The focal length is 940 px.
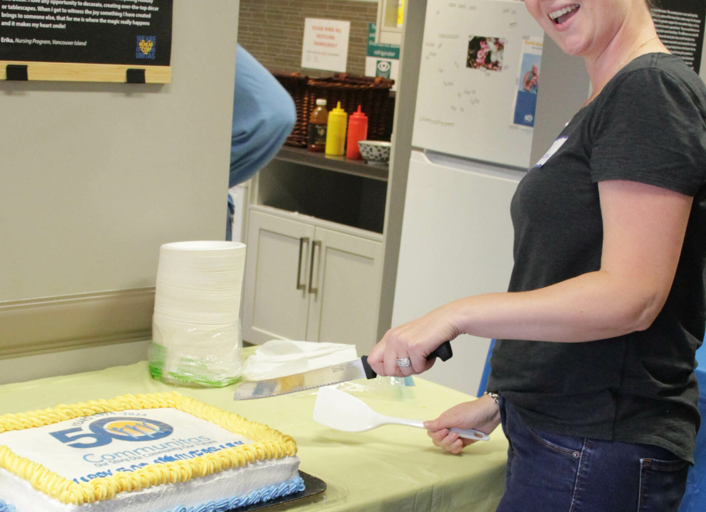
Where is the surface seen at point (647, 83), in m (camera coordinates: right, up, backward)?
(0.35, 0.20, -1.11)

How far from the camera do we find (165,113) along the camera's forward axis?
1.94m

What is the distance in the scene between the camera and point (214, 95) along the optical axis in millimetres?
2011

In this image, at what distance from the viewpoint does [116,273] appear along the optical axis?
1944 millimetres

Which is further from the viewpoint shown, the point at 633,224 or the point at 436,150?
the point at 436,150

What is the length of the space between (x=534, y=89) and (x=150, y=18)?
1.92 m

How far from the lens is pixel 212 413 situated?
1.49m

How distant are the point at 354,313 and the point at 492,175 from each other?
43.0 inches

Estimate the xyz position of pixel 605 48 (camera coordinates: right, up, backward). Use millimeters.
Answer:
(342, 282, -1269)

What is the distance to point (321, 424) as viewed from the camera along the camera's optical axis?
5.54 feet

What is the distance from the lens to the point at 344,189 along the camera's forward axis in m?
5.06

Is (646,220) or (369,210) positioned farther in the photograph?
(369,210)

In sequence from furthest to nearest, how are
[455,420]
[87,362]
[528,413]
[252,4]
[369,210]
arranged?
[252,4]
[369,210]
[87,362]
[455,420]
[528,413]

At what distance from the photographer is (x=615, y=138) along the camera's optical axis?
111cm

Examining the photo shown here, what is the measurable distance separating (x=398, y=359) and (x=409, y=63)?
9.80ft

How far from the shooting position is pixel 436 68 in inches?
150

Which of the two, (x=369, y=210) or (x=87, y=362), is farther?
(x=369, y=210)

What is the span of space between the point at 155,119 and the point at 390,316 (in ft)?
8.00

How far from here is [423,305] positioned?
12.8ft

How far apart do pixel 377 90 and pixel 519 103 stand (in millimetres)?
1264

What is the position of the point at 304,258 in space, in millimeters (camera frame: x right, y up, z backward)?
(-234, -10, -4596)

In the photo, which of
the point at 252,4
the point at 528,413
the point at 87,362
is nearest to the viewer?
the point at 528,413

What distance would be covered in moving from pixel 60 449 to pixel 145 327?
756mm
